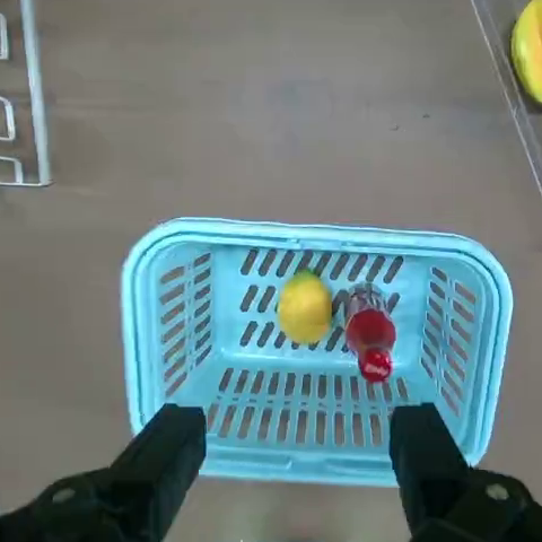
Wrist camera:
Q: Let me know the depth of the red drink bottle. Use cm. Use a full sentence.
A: In camera coordinates, the red drink bottle has a depth of 40.1 cm.
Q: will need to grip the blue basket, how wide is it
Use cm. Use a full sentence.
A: The true width of the blue basket is 32.2 cm.
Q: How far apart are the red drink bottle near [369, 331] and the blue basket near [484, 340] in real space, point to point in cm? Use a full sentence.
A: Measured point to point, the red drink bottle and the blue basket are 10.0 cm apart.
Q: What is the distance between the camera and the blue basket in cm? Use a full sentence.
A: Relative to the camera, the blue basket sits at a depth of 37.2 cm.
